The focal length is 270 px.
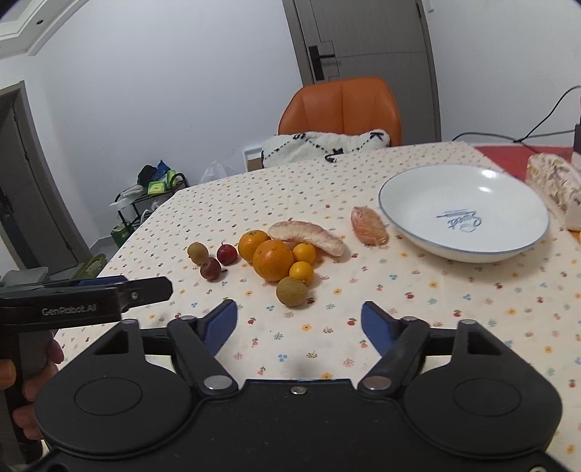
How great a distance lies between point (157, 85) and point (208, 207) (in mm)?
1661

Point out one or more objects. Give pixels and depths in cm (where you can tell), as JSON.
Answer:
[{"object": "patterned box", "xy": [553, 183]}, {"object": "white bowl", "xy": [463, 214], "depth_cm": 28.2}]

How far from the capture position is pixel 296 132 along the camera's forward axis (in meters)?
0.966

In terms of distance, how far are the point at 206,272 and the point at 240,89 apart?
5.333 ft

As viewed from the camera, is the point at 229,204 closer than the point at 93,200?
Yes

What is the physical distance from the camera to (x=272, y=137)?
0.962 meters

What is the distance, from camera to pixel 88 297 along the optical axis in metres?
0.118

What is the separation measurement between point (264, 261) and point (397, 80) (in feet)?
5.559

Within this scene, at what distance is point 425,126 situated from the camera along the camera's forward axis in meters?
1.573

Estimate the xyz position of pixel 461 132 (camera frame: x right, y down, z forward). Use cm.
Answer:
(94.2, -61.9, 127.6)

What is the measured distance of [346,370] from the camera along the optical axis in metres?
0.174

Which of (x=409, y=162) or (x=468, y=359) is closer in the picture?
(x=468, y=359)

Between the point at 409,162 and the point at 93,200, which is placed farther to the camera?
the point at 93,200

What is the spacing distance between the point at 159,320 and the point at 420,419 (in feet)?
0.916

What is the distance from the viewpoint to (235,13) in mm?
1232

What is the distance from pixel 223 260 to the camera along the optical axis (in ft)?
1.012

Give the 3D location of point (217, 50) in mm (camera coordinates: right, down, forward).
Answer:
(-521, -1219, 1377)

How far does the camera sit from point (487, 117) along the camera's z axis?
95.8 cm
